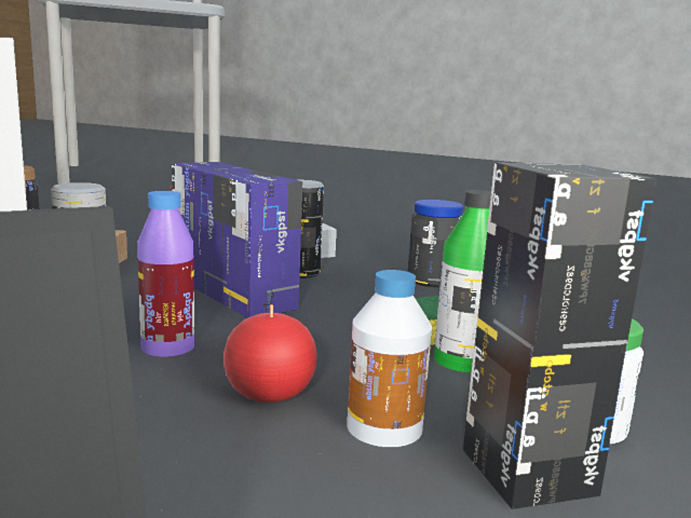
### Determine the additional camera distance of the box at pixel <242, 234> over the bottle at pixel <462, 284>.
Approximately 12 cm.

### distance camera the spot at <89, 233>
That's 23 cm.

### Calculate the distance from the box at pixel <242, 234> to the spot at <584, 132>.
Roughly 232 cm in a straight line.

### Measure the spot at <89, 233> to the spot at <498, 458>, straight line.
Looks like 31 cm.

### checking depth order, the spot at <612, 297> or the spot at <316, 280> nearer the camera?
The spot at <612, 297>.

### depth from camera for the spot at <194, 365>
60 cm from the camera.

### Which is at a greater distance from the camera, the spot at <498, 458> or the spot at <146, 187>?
It would be the spot at <146, 187>.

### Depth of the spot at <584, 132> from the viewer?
The spot at <584, 132> sits about 266 cm away.

